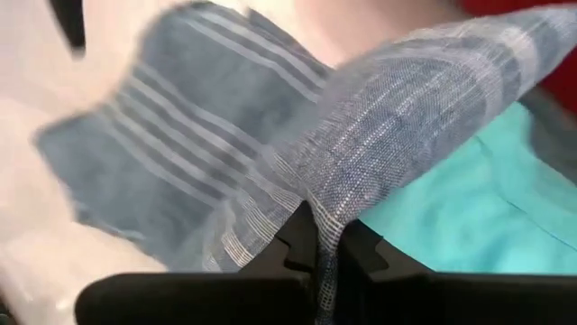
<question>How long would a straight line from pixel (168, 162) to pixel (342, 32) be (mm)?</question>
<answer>I get 243 millimetres.</answer>
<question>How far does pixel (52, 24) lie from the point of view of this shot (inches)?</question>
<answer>It's roughly 12.9 inches from the lens.</answer>
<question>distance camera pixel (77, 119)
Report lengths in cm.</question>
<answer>Approximately 31.1 centimetres.</answer>
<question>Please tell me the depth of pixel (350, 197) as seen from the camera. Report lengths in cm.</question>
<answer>It's about 8.6 centimetres away.</answer>
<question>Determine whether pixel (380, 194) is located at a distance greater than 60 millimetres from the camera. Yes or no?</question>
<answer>Yes.</answer>
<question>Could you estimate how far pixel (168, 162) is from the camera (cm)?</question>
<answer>Roughly 29.2 centimetres.</answer>
